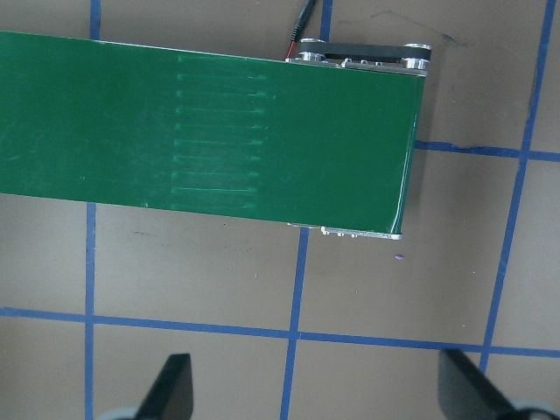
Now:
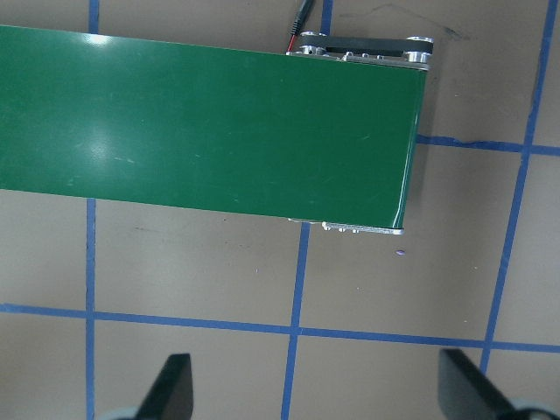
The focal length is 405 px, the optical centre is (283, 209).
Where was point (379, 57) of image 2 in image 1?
[377, 63]
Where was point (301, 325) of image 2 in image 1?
[300, 329]
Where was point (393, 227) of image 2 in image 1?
[391, 232]
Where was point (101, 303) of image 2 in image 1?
[100, 307]
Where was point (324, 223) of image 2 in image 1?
[323, 228]
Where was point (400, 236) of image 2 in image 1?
[398, 241]
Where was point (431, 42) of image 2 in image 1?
[429, 49]
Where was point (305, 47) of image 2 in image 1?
[305, 54]
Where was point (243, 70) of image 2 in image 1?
[243, 76]
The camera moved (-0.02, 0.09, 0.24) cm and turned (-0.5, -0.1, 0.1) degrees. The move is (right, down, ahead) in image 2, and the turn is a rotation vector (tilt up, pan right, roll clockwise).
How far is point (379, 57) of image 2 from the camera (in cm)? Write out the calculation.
Match in image 1: (377, 63)
Lens distortion: small
With the camera's turn undone = (377, 63) rotated by (0.5, 0.1, -0.1) degrees = (378, 59)
Disparity in y = 59 - 57 = 2 px, too small to triangulate
Depth by eye ≈ 37.1 cm
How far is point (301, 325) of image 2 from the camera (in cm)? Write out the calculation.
Match in image 1: (300, 329)
Lens distortion: small
With the camera's turn undone = (300, 329) rotated by (0.5, 0.1, -0.1) degrees = (301, 325)
Disparity in x = 301 - 301 = 0 px, too small to triangulate
Depth by eye ≈ 48.7 cm
